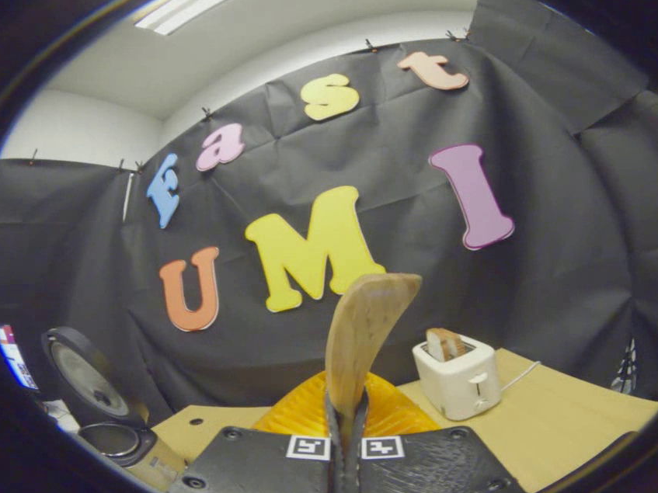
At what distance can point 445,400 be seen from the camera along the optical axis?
1.174 feet

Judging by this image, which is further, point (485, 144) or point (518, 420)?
point (485, 144)

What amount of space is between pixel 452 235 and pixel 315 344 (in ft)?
1.566

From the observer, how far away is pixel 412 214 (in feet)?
1.991

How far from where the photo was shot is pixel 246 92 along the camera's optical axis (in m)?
0.946

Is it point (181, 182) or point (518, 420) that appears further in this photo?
point (181, 182)

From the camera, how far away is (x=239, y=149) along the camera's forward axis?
0.866 m

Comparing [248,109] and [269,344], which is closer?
[269,344]

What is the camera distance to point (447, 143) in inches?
23.86

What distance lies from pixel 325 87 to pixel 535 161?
2.523ft

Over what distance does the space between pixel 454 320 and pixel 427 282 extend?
135 mm

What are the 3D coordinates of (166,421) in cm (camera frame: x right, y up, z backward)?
(-61.6, -68.4, -54.8)

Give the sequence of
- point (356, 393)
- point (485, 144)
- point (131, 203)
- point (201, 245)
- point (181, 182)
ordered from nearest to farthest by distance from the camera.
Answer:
point (356, 393) → point (485, 144) → point (201, 245) → point (181, 182) → point (131, 203)

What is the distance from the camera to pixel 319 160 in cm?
73.8

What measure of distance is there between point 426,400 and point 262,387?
499mm

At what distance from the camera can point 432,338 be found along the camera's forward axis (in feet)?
1.642

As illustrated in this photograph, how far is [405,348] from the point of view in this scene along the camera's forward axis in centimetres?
57.8

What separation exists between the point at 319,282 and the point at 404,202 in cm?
32.0

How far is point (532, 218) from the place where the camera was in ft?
1.686

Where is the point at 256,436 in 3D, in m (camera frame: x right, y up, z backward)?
(-0.026, -0.072, -0.060)

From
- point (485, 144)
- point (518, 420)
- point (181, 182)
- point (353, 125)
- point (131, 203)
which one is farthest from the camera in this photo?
point (131, 203)

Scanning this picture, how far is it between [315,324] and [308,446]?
61.3cm

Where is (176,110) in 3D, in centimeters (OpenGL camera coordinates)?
(-156.7, 164.9, -189.8)
